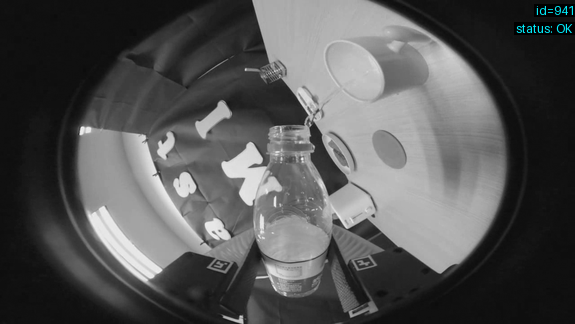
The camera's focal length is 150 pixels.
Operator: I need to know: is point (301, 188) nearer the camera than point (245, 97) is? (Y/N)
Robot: Y.
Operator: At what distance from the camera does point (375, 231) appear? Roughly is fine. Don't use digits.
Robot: Eighty-six centimetres.
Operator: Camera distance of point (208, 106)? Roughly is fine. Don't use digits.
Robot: Seventy-seven centimetres.
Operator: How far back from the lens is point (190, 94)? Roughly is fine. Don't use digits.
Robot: Seventy-five centimetres.
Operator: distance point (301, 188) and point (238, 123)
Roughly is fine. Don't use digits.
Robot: Eighty-one centimetres.
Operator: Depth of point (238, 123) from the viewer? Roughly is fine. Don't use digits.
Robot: Seventy-eight centimetres.
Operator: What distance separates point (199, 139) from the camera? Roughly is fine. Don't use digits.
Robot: Eighty-two centimetres.
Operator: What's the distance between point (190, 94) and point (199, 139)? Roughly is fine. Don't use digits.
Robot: Forty-three centimetres.
